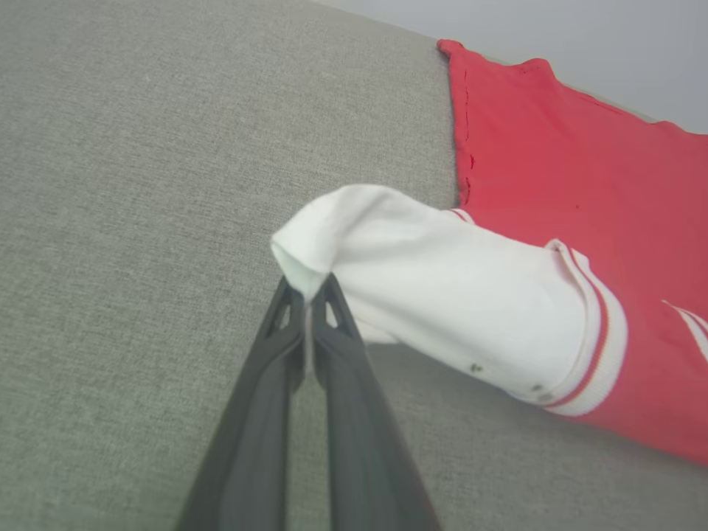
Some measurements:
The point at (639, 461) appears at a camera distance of 7 inches.
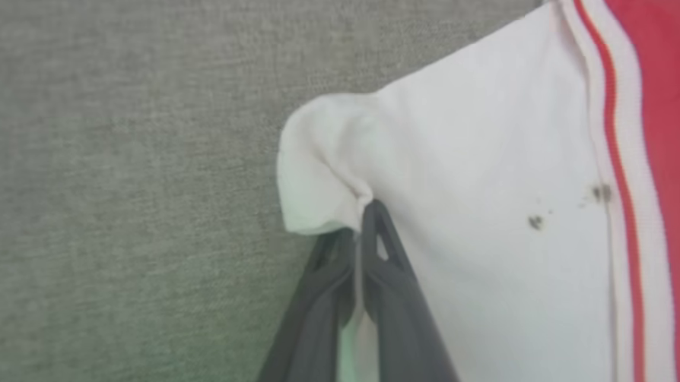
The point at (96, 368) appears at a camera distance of 4 inches.
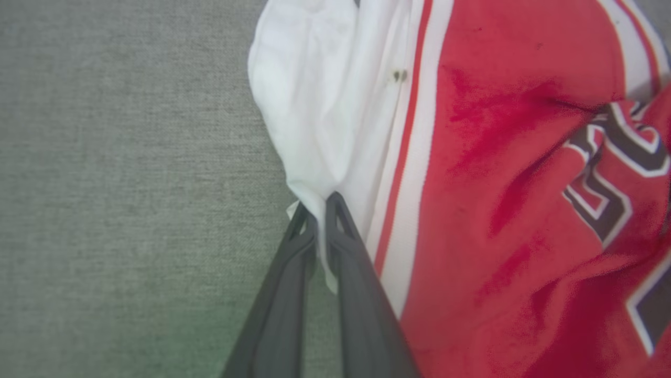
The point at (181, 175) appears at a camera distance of 4 inches.
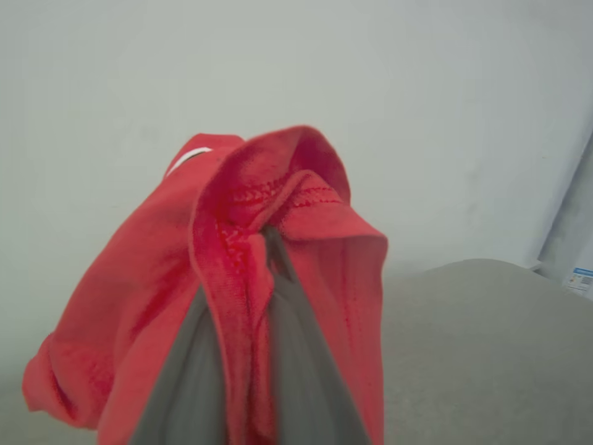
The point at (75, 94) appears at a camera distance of 13 inches.
